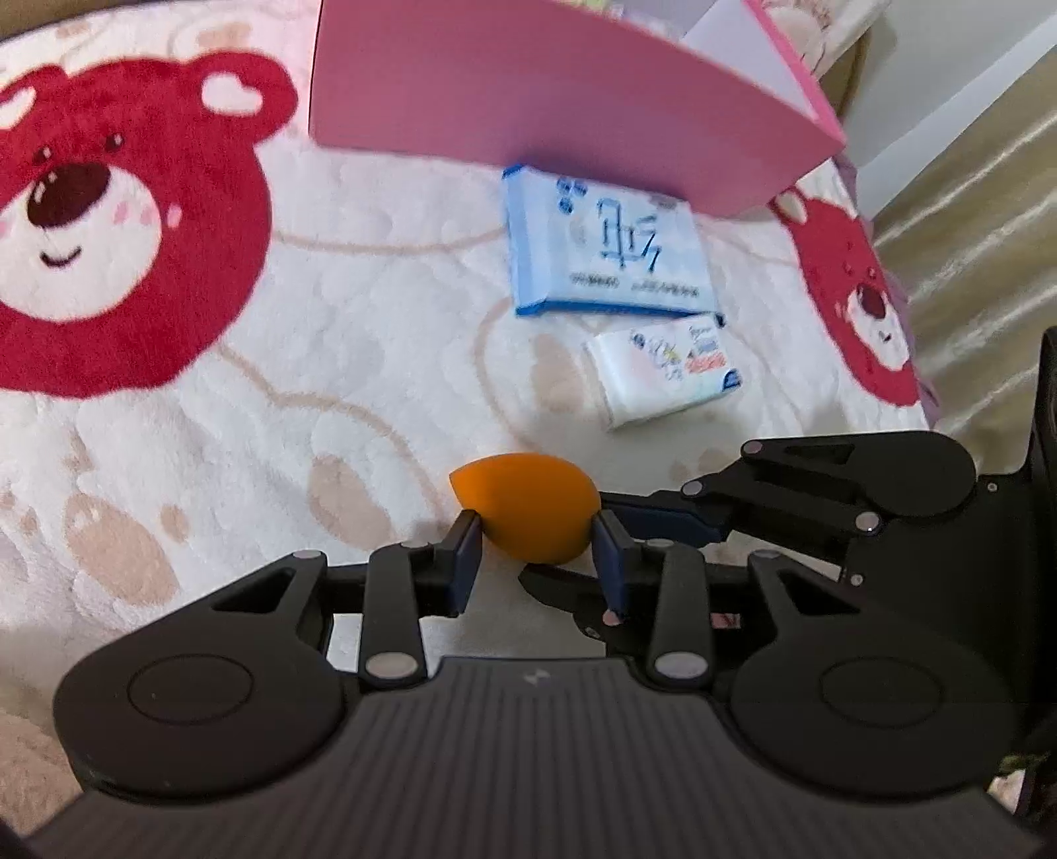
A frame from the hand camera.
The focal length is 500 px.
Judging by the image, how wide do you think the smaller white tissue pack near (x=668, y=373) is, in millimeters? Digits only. 43
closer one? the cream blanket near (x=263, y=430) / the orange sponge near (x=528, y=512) orange sponge
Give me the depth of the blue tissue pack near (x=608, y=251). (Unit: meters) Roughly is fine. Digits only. 0.24
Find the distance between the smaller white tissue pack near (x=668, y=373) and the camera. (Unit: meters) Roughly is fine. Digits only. 0.22
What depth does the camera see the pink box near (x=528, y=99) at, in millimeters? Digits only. 194
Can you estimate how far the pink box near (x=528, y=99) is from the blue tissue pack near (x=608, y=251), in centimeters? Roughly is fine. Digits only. 9
